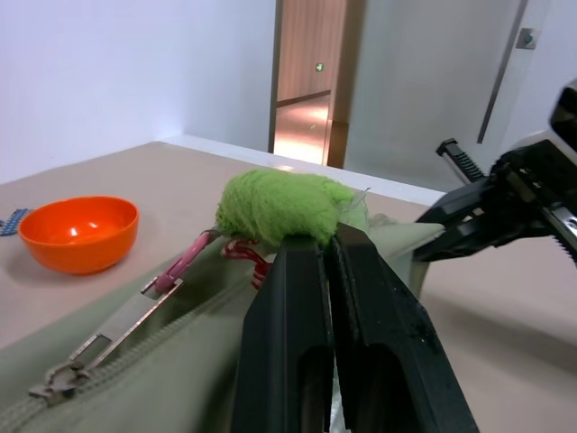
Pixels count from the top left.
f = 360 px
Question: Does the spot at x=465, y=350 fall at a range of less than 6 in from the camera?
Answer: nope

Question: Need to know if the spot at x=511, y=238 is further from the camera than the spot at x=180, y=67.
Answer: nope

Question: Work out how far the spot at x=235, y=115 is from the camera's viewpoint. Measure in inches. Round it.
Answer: 41 in

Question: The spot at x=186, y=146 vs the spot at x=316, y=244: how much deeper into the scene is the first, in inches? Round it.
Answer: 29 in

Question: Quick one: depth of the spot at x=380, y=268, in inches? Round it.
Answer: 3 in

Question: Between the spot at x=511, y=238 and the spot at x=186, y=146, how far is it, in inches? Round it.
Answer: 29 in

